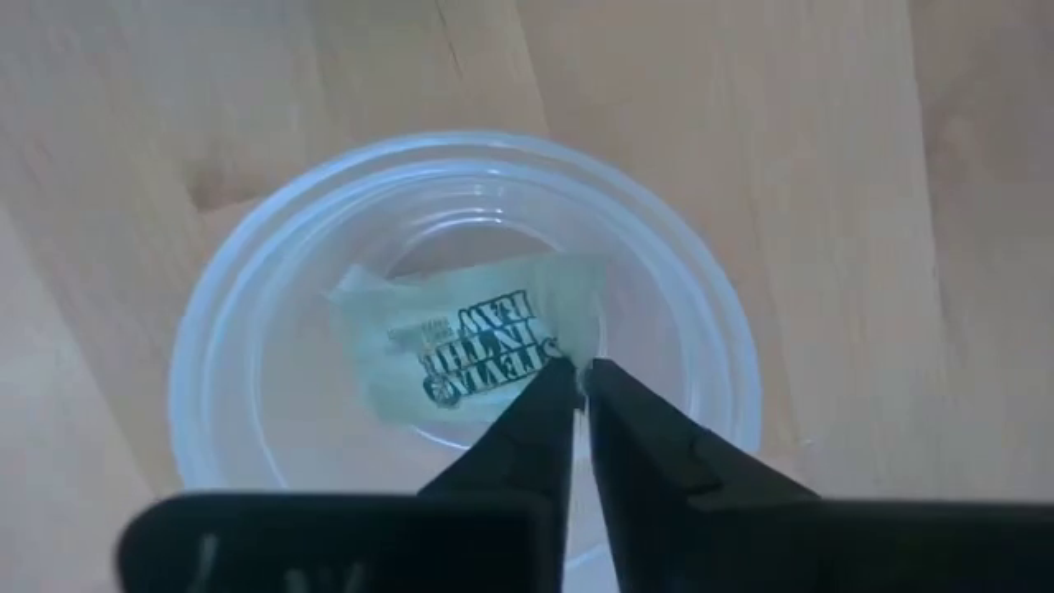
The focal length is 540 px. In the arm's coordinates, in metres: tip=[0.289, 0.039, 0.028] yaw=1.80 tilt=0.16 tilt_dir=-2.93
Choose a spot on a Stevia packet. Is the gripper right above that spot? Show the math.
Stevia packet: at (470, 343)
Going straight down, the gripper lands at: (565, 339)
Error right in the image ≈ -0.024 m
Error up in the image ≈ 0.002 m
Image right, in the arm's axes = (cos(yaw), sin(yaw)) = (cos(1.80), sin(1.80)) = (-0.227, 0.974)
Image up, in the arm's axes = (-sin(yaw), cos(yaw)) = (-0.974, -0.227)
Move = error right × image right + error up × image up = -0.024 × (-0.227, 0.974) + 0.002 × (-0.974, -0.227) = (0.004, -0.024) m
New position = tip + move = (0.289, 0.039) + (0.004, -0.024) = (0.293, 0.015) m
Distance to move = √(0.004² + (-0.024)²) = 0.024 m
Lined up (within 0.02 m)? 0.024 ≥ 0.02, so no
